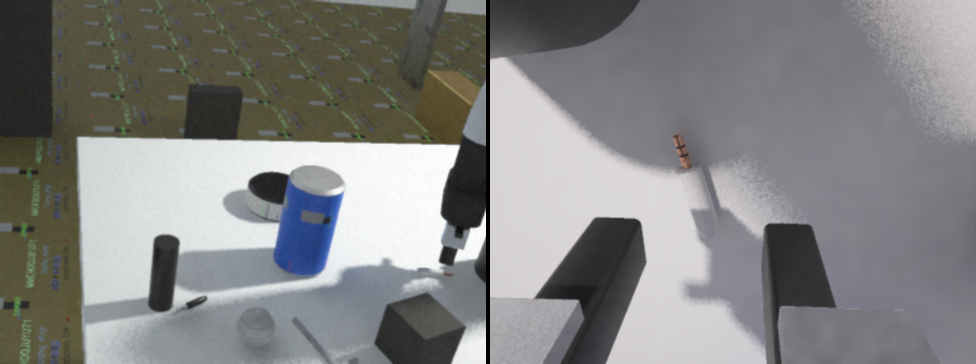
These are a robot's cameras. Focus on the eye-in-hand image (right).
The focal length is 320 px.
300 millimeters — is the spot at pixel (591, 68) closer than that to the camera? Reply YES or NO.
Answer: YES
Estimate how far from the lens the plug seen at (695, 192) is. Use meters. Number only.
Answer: 0.125
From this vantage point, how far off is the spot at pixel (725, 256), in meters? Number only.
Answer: 0.150
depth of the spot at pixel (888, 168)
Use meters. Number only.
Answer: 0.127
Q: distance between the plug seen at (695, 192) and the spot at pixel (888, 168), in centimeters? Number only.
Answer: 7.7
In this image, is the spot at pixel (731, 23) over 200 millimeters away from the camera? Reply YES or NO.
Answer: NO
